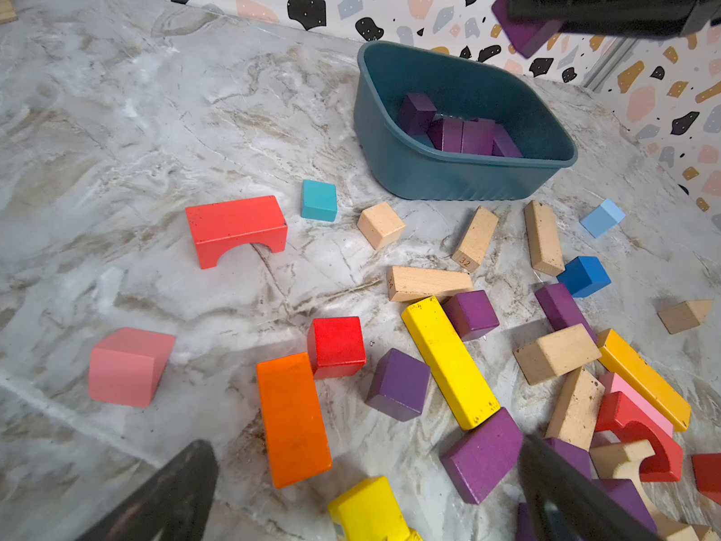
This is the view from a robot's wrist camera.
Would a coin placed midway between the purple brick located at (x=479, y=460) and the pink bar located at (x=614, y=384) be on the right of the pink bar in the photo?

No.

Where, left or right, would the purple brick located at (x=479, y=460) be in a top-bottom flipped copy of the picture?

Right.

If the image is read out row by row starting from the top, is the pink bar reached after the light blue cube located at (x=608, y=215)?

Yes.

If the lens is focused on the light blue cube located at (x=608, y=215), should I tell the photographer to turn the focus farther or nearer to sharpen the purple brick located at (x=479, y=460)?

Nearer.

Is the pink bar closer to the left or right edge of the photo?

Right.

Starting at the camera, which would the arm touch after the longer straight move, the purple brick located at (x=479, y=460) or the light blue cube located at (x=608, y=215)?

The light blue cube.

